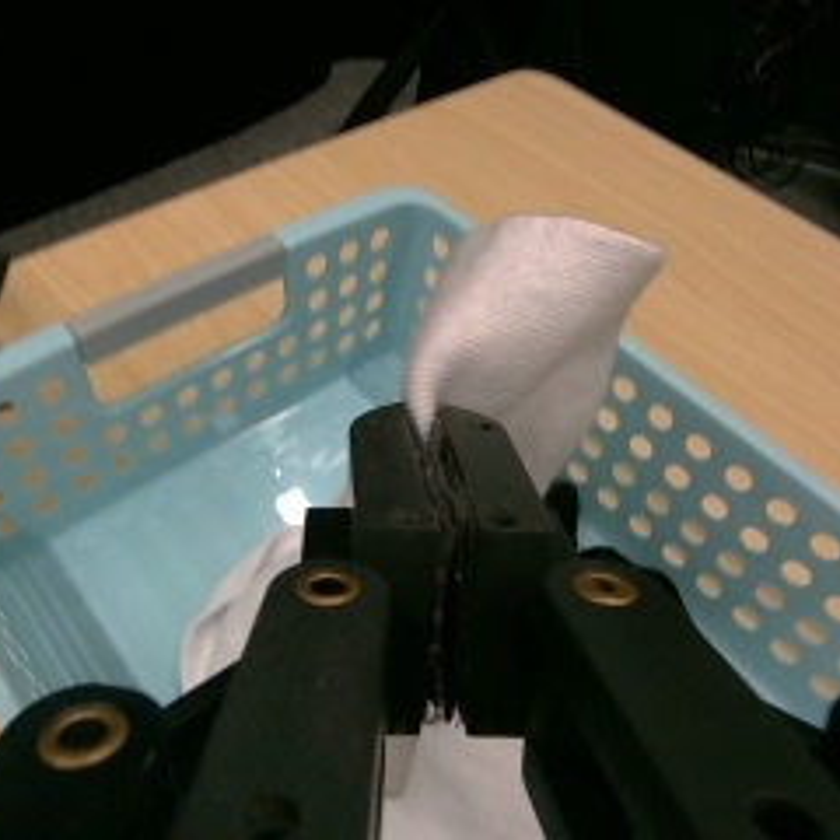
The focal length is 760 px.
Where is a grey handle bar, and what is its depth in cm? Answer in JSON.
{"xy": [176, 299], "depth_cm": 25.0}
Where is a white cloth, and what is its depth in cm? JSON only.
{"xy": [530, 316], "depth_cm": 12.6}
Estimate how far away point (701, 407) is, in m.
0.235
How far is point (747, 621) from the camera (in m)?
0.255
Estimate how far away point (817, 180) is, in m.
1.660
